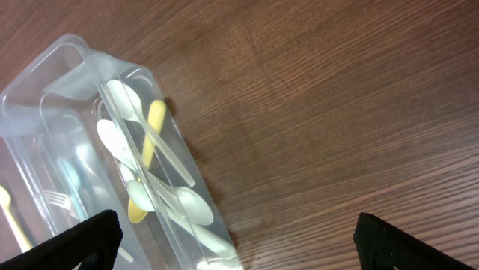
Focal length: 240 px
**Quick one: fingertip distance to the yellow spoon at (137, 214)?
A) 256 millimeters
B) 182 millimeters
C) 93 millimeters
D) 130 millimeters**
A) 256 millimeters

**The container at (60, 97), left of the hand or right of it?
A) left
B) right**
A) left

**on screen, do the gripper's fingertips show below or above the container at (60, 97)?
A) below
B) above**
A) below

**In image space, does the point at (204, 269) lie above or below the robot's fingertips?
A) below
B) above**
A) below

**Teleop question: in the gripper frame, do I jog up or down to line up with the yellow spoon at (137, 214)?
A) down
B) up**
A) down

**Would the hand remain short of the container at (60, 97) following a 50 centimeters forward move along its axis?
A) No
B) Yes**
A) No

